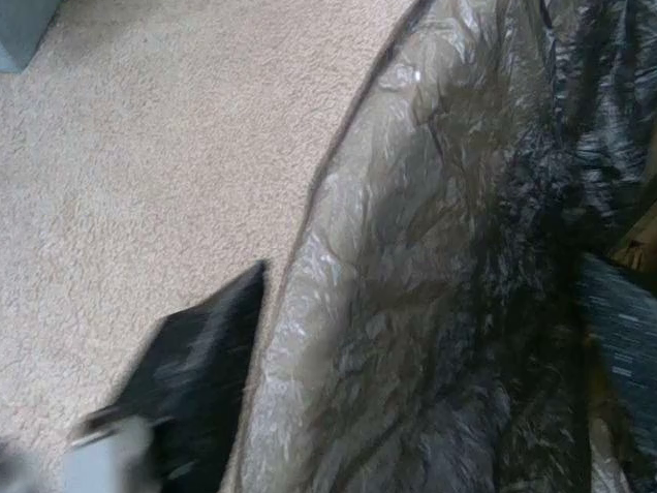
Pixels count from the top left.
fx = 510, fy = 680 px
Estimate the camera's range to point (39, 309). Approx. 0.397 m.
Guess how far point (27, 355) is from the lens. Approx. 0.385 m.
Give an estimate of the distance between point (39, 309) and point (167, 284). Approx. 0.095 m.
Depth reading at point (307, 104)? Approx. 0.428 m.
